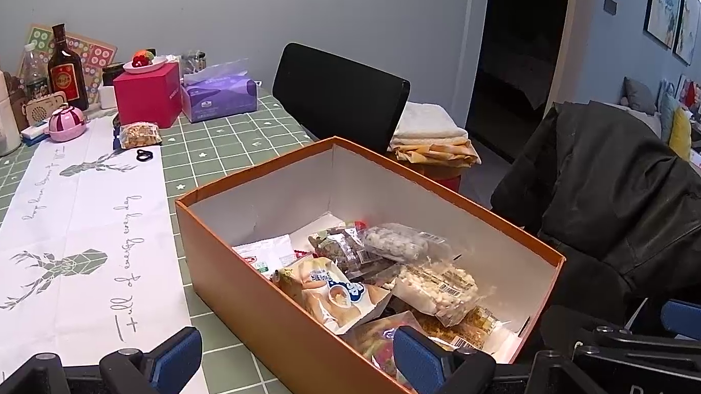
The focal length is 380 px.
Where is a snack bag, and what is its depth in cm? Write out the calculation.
Pixel: (313, 282)
Edges: (281, 268), (370, 317)
Size in the image = √((370 − 281)² + (317 − 268)²) = 102 px
True size ≈ 8.2 cm
Distance = focal length × true size ÷ size in the image = 380 × 8.2 ÷ 102 = 30.5 cm
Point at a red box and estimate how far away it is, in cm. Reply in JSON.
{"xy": [145, 97], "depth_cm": 68.7}
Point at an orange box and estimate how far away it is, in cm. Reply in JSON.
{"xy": [273, 199], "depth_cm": 41.7}
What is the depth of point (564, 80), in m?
1.65
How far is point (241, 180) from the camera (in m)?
0.37
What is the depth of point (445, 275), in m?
0.35
